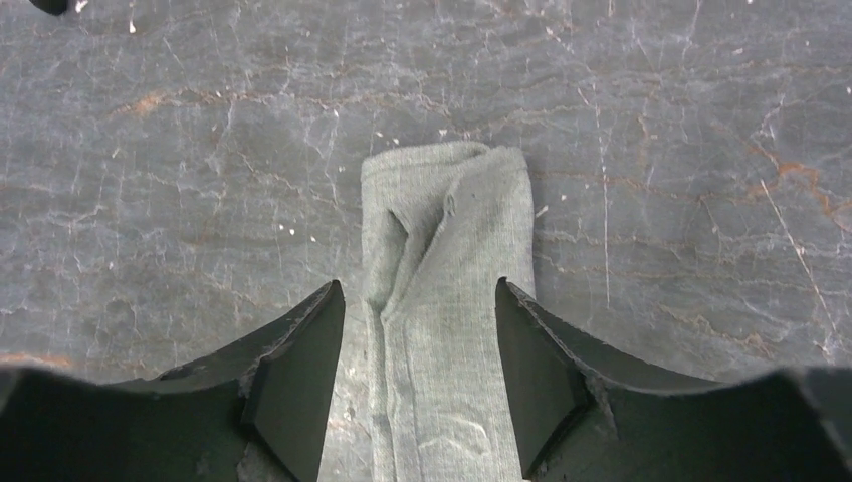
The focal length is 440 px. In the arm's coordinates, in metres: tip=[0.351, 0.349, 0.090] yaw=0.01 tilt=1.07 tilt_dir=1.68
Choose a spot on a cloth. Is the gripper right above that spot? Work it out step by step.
Cloth: at (445, 191)
Spot straight below the gripper: (442, 298)
Gap right in the image ≈ 0.002 m
Gap up in the image ≈ 0.052 m
Image right, in the arm's axes = (cos(yaw), sin(yaw)) = (cos(0.01), sin(0.01)) = (1.000, 0.010)
Image up, in the arm's axes = (-sin(yaw), cos(yaw)) = (-0.010, 1.000)
Move = gap right * image right + gap up * image up = 0.002 * (1.000, 0.010) + 0.052 * (-0.010, 1.000) = (0.001, 0.052) m
Goal = tip + move = (0.351, 0.349) + (0.001, 0.052) = (0.352, 0.401) m
Length of the move = sqrt(0.001^2 + 0.052^2) = 0.052 m
Lined up (within 0.02 m)? 0.052 >= 0.02, so no
